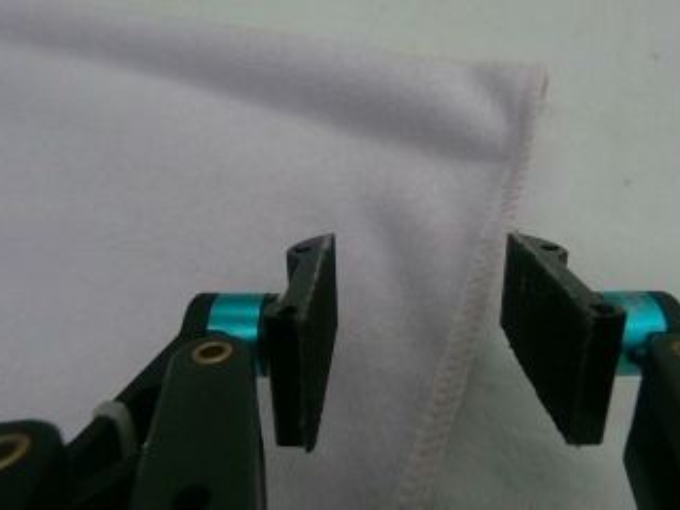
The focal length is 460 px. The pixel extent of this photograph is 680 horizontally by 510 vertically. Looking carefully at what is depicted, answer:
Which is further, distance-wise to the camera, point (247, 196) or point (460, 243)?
point (247, 196)

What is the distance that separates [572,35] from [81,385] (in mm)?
192

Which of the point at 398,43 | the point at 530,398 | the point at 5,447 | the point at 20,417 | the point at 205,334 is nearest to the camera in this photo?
the point at 5,447

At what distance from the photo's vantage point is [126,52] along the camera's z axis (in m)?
0.196

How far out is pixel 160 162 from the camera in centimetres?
16.3

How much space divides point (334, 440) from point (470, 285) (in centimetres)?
5.2

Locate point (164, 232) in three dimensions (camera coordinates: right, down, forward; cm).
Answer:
(-5.4, -0.7, 14.9)

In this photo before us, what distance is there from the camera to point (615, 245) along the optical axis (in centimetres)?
11.9

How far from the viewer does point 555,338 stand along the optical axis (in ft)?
0.246

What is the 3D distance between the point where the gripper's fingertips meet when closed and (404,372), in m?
0.023

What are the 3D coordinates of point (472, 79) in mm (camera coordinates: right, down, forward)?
(43, -57, 148)

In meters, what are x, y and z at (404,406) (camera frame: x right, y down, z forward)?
(0.016, 0.037, 0.111)

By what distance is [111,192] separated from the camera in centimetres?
16.1

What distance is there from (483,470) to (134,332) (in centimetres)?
9.9

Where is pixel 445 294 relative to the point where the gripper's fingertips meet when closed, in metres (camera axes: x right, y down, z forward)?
(0.011, 0.004, 0.011)

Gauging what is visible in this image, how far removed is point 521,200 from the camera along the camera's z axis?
13.1 cm

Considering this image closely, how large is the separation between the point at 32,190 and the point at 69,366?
2.81 inches

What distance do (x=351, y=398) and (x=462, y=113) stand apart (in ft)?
0.308

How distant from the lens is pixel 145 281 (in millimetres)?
141

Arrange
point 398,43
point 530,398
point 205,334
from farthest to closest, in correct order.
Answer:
point 398,43
point 530,398
point 205,334

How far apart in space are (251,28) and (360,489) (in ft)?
0.542

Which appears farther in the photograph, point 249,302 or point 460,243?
point 460,243

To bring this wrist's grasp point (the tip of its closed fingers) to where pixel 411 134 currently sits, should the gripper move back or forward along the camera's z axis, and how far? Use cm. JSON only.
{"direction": "forward", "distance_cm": 3.7}

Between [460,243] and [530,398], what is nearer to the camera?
[530,398]

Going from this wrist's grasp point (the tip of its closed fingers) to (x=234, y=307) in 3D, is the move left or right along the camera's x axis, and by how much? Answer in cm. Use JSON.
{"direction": "left", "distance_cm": 3.5}

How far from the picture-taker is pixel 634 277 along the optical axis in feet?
0.376

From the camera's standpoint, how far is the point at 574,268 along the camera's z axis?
0.390 ft
